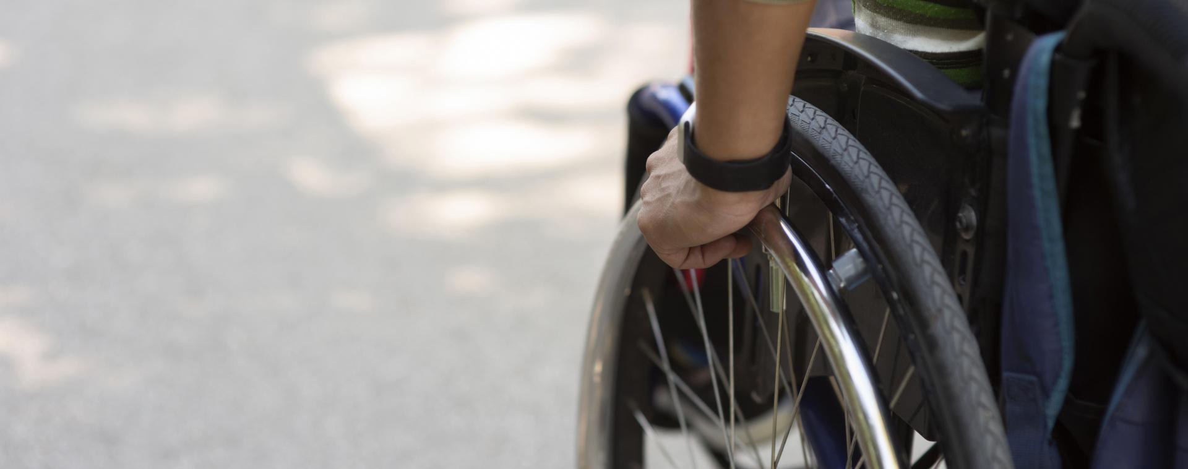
the black wristband depth from viewpoint (inches) = 38.8
Euclidean distance the black wristband near <737, 167> to the wheelchair armrest near <886, 68> (inches) = 4.3
the wheelchair armrest depth value (inches) = 38.8
